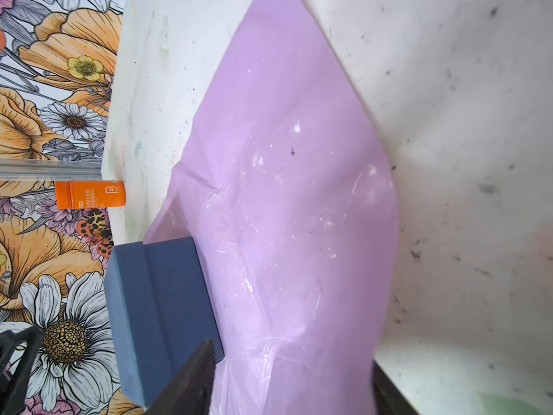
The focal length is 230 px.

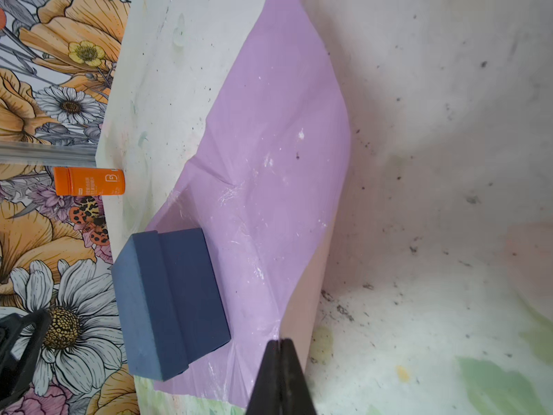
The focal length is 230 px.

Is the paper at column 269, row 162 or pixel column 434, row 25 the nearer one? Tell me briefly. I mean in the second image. The nearer one is pixel column 434, row 25.
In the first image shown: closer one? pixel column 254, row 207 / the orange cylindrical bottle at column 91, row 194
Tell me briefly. Looks like pixel column 254, row 207.
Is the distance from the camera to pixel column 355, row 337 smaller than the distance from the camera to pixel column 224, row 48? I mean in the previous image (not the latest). yes
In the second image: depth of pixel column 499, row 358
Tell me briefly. Its depth is about 10.0 centimeters.
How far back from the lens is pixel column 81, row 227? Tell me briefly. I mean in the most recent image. I'd estimate 69.1 centimeters.
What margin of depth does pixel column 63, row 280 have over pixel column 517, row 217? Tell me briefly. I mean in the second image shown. Pixel column 63, row 280 is farther by 52.7 centimeters.
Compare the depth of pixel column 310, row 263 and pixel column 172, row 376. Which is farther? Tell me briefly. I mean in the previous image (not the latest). It's pixel column 172, row 376.
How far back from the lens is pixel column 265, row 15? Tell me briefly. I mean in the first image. I'd say 15.5 centimeters.
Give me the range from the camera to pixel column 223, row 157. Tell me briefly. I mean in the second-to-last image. It's roughly 20.3 centimeters from the lens.
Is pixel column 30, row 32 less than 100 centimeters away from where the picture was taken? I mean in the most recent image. yes
